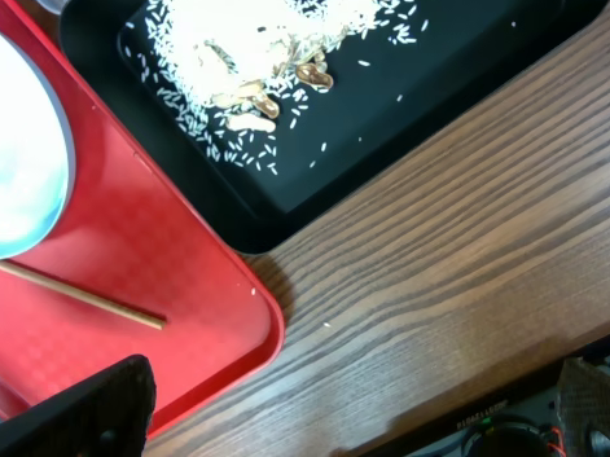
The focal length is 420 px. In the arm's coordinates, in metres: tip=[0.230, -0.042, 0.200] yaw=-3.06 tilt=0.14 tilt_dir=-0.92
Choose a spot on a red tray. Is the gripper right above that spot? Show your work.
Red tray: pixel (132, 249)
Spot straight below the gripper: (378, 179)
Error right in the picture: about -0.194 m
Error up in the picture: about -0.060 m
Picture right, in the arm's axes = (cos(yaw), sin(yaw)) = (cos(-3.06), sin(-3.06)) = (-0.997, -0.082)
Picture up, in the arm's axes = (-sin(yaw), cos(yaw)) = (0.082, -0.997)
Move = error right * picture right + error up * picture up = -0.194 * (-0.997, -0.082) + (-0.060) * (0.082, -0.997) = (0.188, 0.076) m
New position = tip + move = (0.230, -0.042) + (0.188, 0.076) = (0.418, 0.034) m
Length of the move = sqrt(0.188^2 + 0.076^2) = 0.203 m
Lined up (within 0.02 m)? 0.203 >= 0.02, so no
